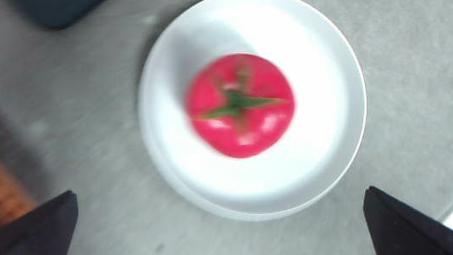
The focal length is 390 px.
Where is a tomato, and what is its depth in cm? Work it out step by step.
Position in the image: (239, 99)
Edge pixels: (208, 64), (272, 144)
Apparent size = sqrt((272 - 208)**2 + (144 - 64)**2) = 102 px
Actual size ~ 7.6 cm
Depth = focal length * actual size / apparent size = 390 * 7.6 / 102 = 29.1 cm
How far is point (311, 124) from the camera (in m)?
0.33
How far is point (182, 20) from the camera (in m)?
0.32
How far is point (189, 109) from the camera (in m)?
0.29
